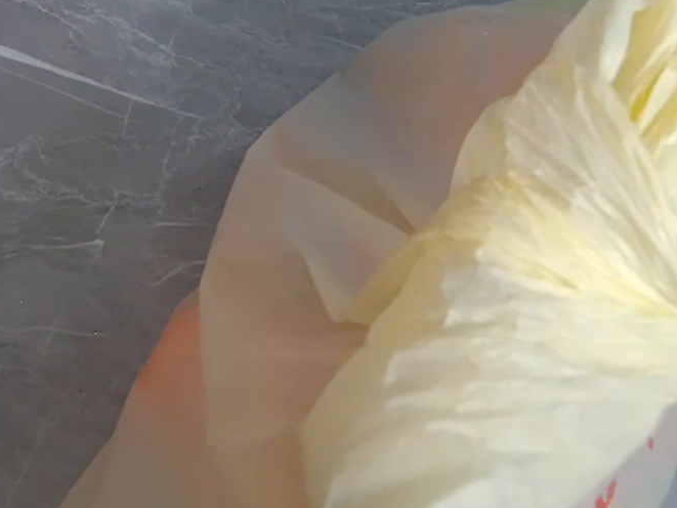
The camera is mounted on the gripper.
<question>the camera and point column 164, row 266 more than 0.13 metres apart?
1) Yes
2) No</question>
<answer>1) Yes</answer>
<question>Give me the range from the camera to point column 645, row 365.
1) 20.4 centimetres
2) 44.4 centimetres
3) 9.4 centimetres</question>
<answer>3) 9.4 centimetres</answer>
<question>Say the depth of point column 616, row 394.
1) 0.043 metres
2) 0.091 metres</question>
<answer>2) 0.091 metres</answer>
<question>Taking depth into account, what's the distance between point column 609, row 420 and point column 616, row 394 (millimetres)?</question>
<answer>3 millimetres</answer>
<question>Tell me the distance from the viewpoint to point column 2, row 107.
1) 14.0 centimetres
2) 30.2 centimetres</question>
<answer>2) 30.2 centimetres</answer>
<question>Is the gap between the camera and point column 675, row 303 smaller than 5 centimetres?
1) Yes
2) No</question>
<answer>2) No</answer>
